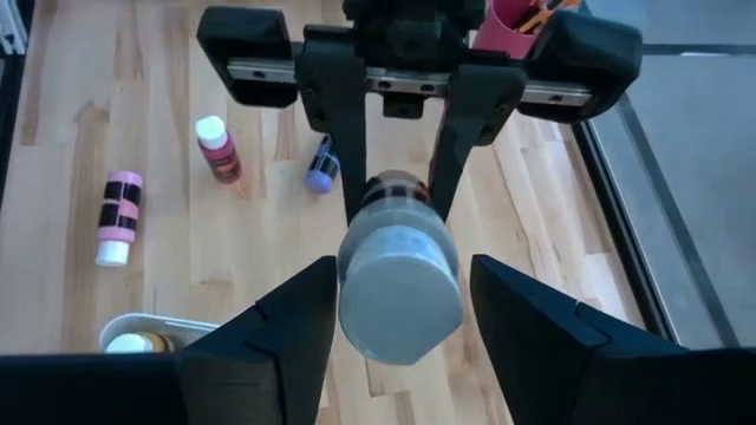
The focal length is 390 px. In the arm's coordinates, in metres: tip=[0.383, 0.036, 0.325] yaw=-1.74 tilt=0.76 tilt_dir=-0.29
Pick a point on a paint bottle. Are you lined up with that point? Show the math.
Paint bottle: at (119, 213)
Where the gripper would land, going straight down: (413, 274)
Error right in the image ≈ -0.246 m
Error up in the image ≈ 0.121 m
Image right, in the arm's axes = (cos(yaw), sin(yaw)) = (cos(-1.74), sin(-1.74)) = (-0.168, -0.986)
Image up, in the arm's axes = (-sin(yaw), cos(yaw)) = (0.986, -0.168)
Move = error right × image right + error up × image up = -0.246 × (-0.168, -0.986) + 0.121 × (0.986, -0.168) = (0.161, 0.222) m
Goal = tip + move = (0.383, 0.036) + (0.161, 0.222) = (0.544, 0.258) m
Distance to move = √(0.161² + 0.222²) = 0.274 m
Lined up (within 0.02 m)? 0.274 ≥ 0.02, so no
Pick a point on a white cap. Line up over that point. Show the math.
White cap: at (113, 248)
Where the gripper would land, going straight down: (413, 274)
Error right in the image ≈ -0.245 m
Error up in the image ≈ 0.085 m
Image right, in the arm's axes = (cos(yaw), sin(yaw)) = (cos(-1.74), sin(-1.74)) = (-0.168, -0.986)
Image up, in the arm's axes = (-sin(yaw), cos(yaw)) = (0.986, -0.168)
Move = error right × image right + error up × image up = -0.245 × (-0.168, -0.986) + 0.085 × (0.986, -0.168) = (0.125, 0.227) m
Goal = tip + move = (0.383, 0.036) + (0.125, 0.227) = (0.508, 0.263) m
Distance to move = √(0.125² + 0.227²) = 0.259 m
Lined up already (within 0.02 m)? 0.259 ≥ 0.02, so no
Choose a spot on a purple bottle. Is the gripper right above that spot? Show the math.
Purple bottle: at (324, 167)
Where the gripper would land, going straight down: (413, 274)
Error right in the image ≈ -0.039 m
Error up in the image ≈ 0.193 m
Image right, in the arm's axes = (cos(yaw), sin(yaw)) = (cos(-1.74), sin(-1.74)) = (-0.168, -0.986)
Image up, in the arm's axes = (-sin(yaw), cos(yaw)) = (0.986, -0.168)
Move = error right × image right + error up × image up = -0.039 × (-0.168, -0.986) + 0.193 × (0.986, -0.168) = (0.197, 0.006) m
Goal = tip + move = (0.383, 0.036) + (0.197, 0.006) = (0.580, 0.042) m
Distance to move = √(0.197² + 0.006²) = 0.197 m
Lined up (within 0.02 m)? 0.197 ≥ 0.02, so no
